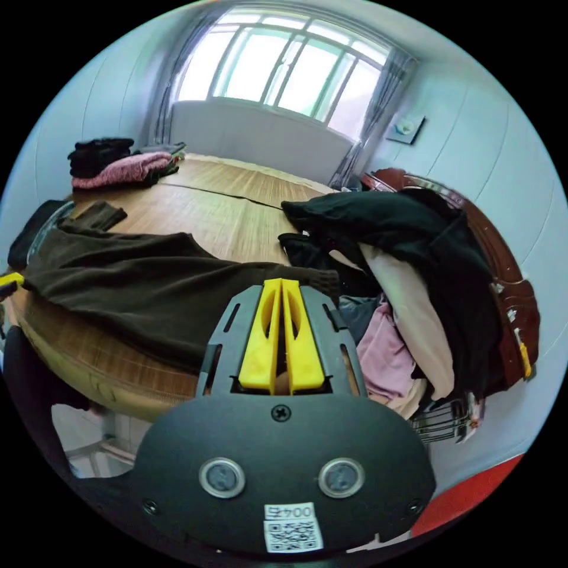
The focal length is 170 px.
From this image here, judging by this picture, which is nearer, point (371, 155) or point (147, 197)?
point (147, 197)

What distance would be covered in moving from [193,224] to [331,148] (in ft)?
8.160

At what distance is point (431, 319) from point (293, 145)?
8.669ft

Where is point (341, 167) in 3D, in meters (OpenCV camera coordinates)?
(0.850, -1.875, 2.045)

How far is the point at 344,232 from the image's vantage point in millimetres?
624

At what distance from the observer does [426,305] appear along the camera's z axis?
0.401 m

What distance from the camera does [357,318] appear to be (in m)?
0.488

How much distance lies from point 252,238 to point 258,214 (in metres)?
0.207

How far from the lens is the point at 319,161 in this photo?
2.035 metres

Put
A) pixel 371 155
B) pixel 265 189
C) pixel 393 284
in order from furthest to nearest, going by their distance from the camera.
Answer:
pixel 371 155
pixel 265 189
pixel 393 284

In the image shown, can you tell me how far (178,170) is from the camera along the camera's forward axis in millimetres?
857

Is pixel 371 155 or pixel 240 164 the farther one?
pixel 371 155

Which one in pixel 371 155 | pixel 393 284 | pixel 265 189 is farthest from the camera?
pixel 371 155

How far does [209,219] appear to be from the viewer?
0.582m

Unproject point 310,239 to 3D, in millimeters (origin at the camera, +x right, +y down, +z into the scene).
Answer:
(101, -204, 644)

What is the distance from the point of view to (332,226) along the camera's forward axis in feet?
2.126

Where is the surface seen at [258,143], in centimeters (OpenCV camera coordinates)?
(-38.9, -210.7, 182.4)

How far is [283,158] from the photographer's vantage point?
200.8cm

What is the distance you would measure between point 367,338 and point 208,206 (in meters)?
0.798

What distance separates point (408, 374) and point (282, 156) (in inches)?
108.50

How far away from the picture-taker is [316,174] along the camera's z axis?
2.184 metres

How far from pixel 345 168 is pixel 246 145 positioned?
1501mm

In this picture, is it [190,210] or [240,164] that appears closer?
[190,210]
